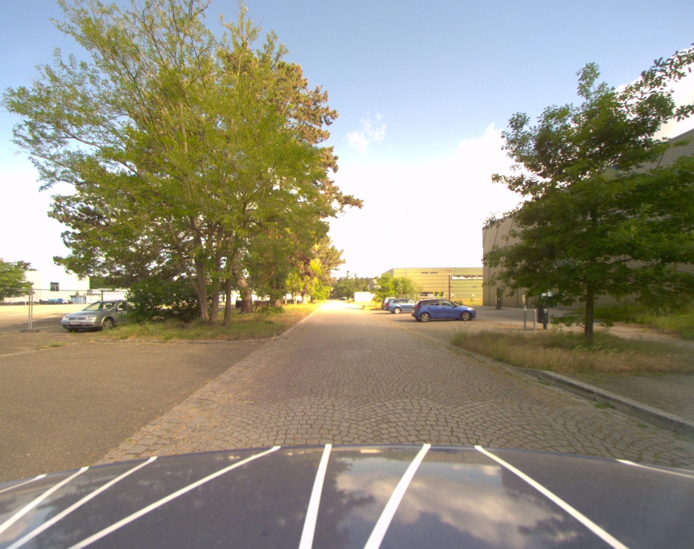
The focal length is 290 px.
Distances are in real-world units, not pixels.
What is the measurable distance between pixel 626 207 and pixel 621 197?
1.18 meters

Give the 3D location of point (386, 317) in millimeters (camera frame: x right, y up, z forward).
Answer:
(3162, -3707, 24472)

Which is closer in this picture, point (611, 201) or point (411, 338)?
point (611, 201)

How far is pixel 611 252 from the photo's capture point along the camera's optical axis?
6040mm

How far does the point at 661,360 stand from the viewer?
6967 millimetres

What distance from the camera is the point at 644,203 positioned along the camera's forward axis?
732cm

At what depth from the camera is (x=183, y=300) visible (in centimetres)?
1235

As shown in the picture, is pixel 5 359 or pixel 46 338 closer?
pixel 5 359

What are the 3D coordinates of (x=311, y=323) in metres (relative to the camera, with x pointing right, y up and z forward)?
(-2.36, -3.18, 18.39)

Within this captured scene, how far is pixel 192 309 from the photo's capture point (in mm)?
13514

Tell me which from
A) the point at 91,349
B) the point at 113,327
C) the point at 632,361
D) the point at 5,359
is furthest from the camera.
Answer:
the point at 113,327

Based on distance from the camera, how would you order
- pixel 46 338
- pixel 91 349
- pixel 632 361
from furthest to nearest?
pixel 46 338 > pixel 91 349 > pixel 632 361

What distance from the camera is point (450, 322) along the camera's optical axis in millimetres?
19058

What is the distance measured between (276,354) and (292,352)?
1.66ft

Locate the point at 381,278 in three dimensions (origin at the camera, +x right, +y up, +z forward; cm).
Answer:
(442, -77, 3989)

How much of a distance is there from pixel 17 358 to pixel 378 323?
1576 cm

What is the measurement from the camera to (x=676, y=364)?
6015 mm

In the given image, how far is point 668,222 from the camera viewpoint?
713 centimetres

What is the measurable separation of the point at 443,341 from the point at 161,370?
9579 millimetres

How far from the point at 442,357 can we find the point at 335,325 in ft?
31.6

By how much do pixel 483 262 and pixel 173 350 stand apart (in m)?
9.93

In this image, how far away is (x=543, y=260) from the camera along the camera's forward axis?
883cm
